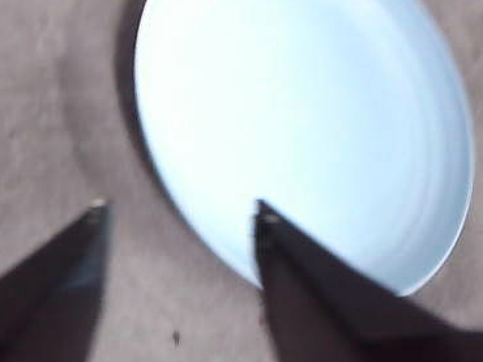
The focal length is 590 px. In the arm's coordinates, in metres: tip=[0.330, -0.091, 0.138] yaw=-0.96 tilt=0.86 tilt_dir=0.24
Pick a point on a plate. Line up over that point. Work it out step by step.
Plate: pixel (298, 82)
Where the gripper would land: (57, 289)
Gap right in the image ≈ 0.122 m
Gap up in the image ≈ 0.113 m
Image right, in the arm's axes = (cos(yaw), sin(yaw)) = (cos(-0.96), sin(-0.96)) = (0.574, -0.819)
Image up, in the arm's axes = (-sin(yaw), cos(yaw)) = (0.819, 0.574)
Move = gap right × image right + gap up × image up = 0.122 × (0.574, -0.819) + 0.113 × (0.819, 0.574) = (0.163, -0.035) m
Target = tip + move = (0.330, -0.091) + (0.163, -0.035) = (0.493, -0.126) m
Length of the move = √(0.163² + (-0.035)²) = 0.167 m
Lined up to begin with (within 0.02 m)? 0.167 ≥ 0.02, so no
